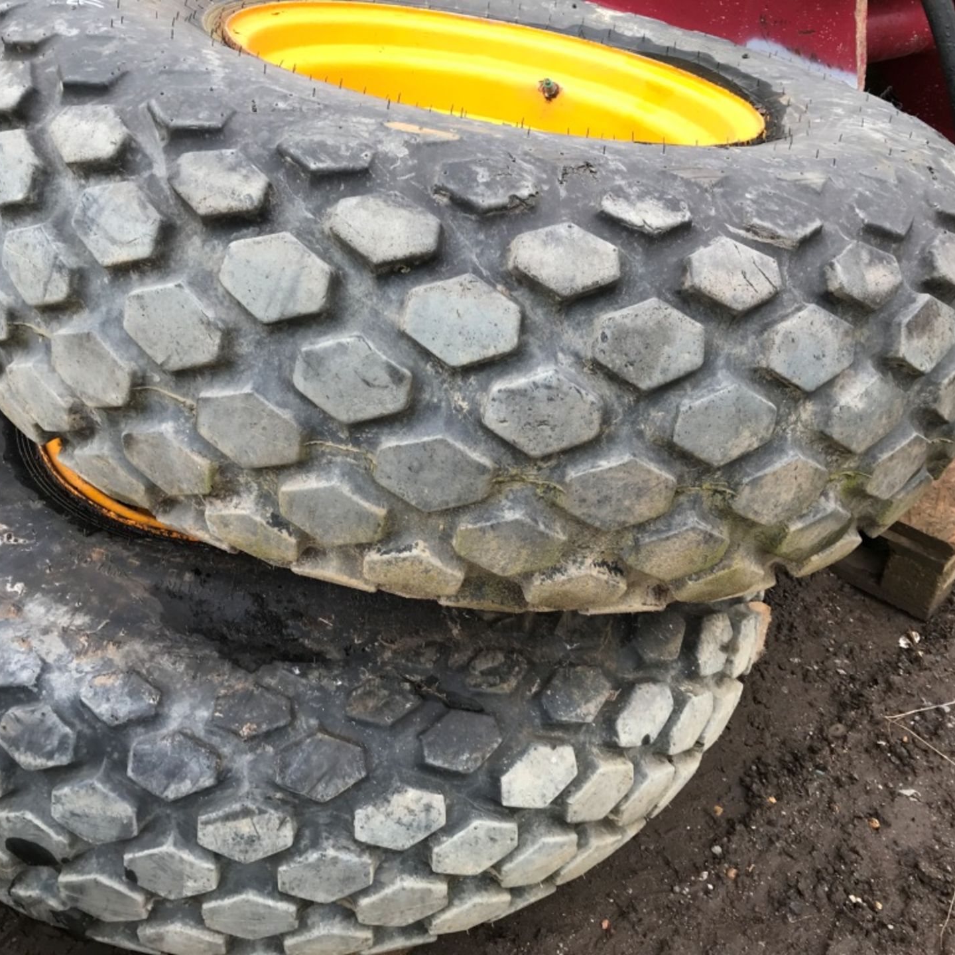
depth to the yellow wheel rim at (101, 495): 106cm
